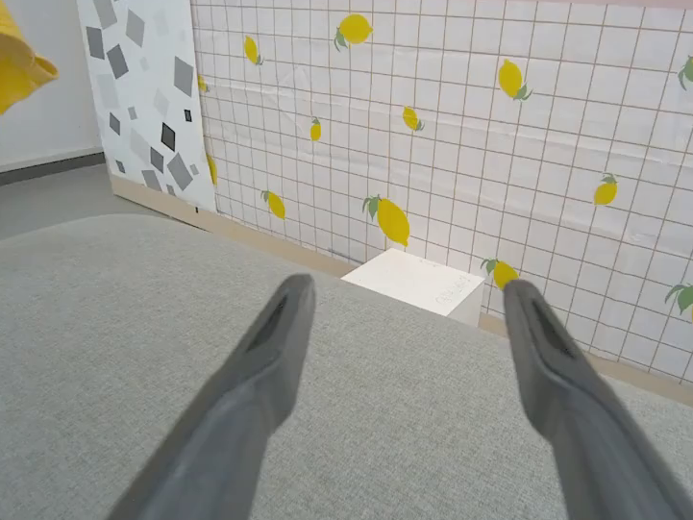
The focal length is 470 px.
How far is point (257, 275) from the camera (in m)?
0.43
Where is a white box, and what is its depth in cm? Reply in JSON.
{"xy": [409, 279], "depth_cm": 89.2}
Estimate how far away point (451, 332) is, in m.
0.36
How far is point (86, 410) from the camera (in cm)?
27.0
